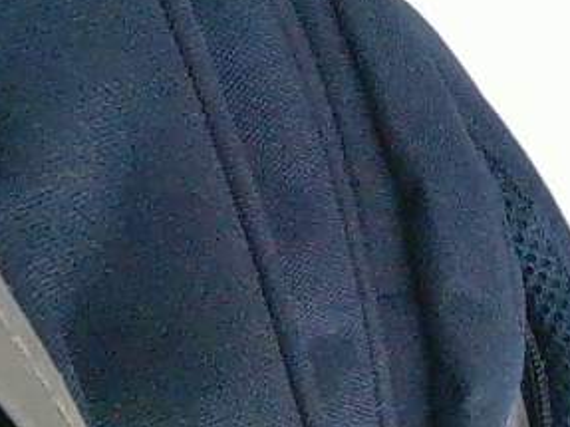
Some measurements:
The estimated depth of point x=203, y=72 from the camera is 103 mm.
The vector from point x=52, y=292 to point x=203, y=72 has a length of 35 mm.
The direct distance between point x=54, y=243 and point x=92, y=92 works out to 19 mm.
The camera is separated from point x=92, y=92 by 93 mm.
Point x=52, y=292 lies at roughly 86 mm from the camera.
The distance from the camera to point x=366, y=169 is 132 mm.
